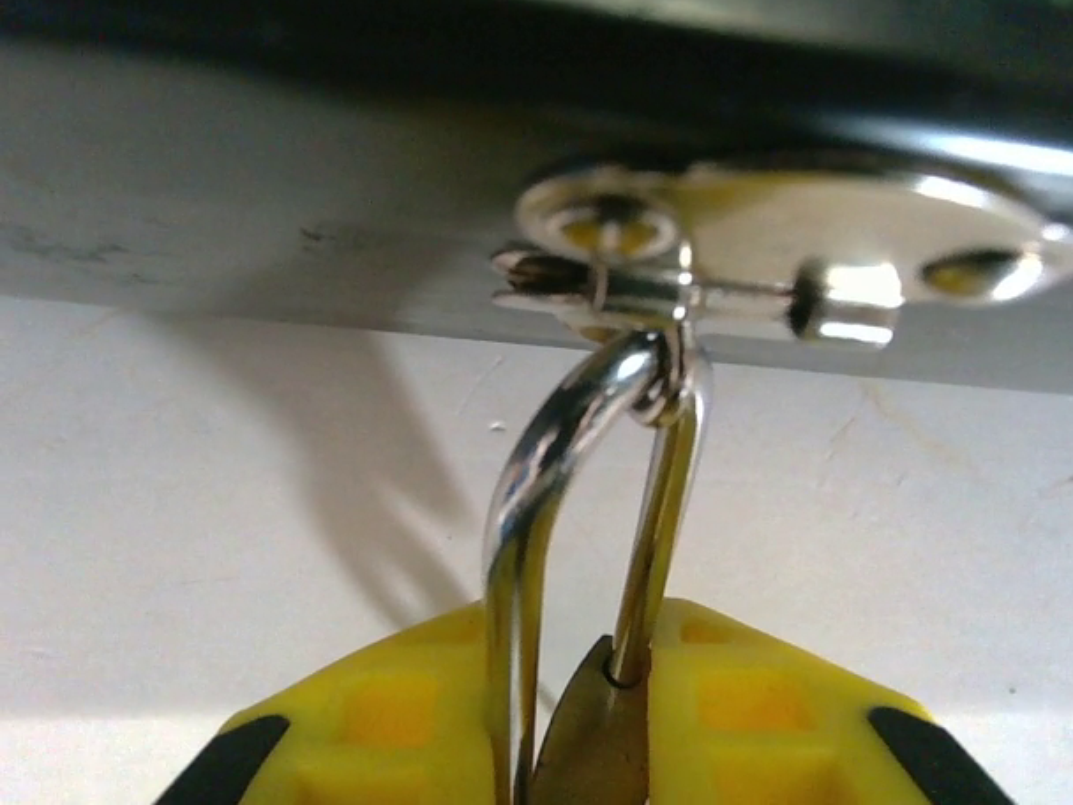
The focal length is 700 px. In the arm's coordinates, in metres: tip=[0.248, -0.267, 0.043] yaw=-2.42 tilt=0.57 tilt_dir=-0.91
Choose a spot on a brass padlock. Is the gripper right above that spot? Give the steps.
Brass padlock: at (530, 488)
Spot straight below the gripper: (573, 598)
Gap right in the picture ≈ -0.005 m
Gap up in the picture ≈ 0.022 m
Picture right, in the arm's axes = (cos(yaw), sin(yaw)) = (cos(-2.42), sin(-2.42)) = (-0.751, -0.661)
Picture up, in the arm's axes = (-sin(yaw), cos(yaw)) = (0.661, -0.751)
Move = gap right · picture right + gap up · picture up = -0.005 · (-0.751, -0.661) + 0.022 · (0.661, -0.751) = (0.018, -0.013) m
Target = tip + move = (0.248, -0.267) + (0.018, -0.013) = (0.266, -0.280) m
Length of the move = √(0.018² + (-0.013)²) = 0.022 m
Lined up (within 0.02 m)? 0.022 ≥ 0.02, so no
